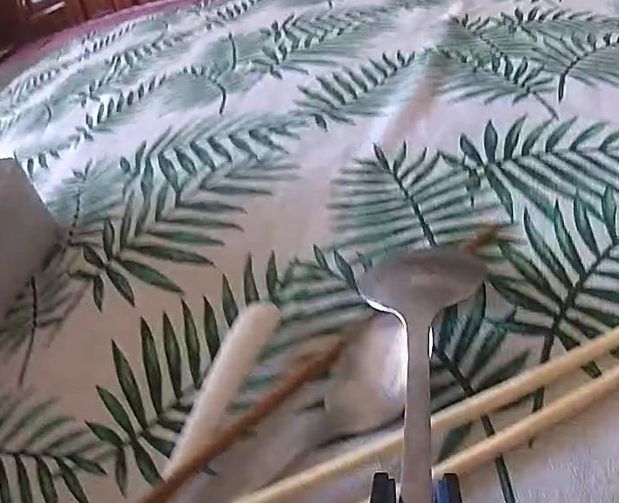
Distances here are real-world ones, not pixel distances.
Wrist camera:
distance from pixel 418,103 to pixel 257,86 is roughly 4.9 in
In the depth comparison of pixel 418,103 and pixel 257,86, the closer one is pixel 418,103.
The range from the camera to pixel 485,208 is 8.5 in.
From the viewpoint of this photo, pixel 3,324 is 9.8 in away.
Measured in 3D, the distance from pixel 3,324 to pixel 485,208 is 9.5 in.
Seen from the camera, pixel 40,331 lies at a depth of 9.2 in.
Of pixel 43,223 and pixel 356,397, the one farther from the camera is pixel 43,223.
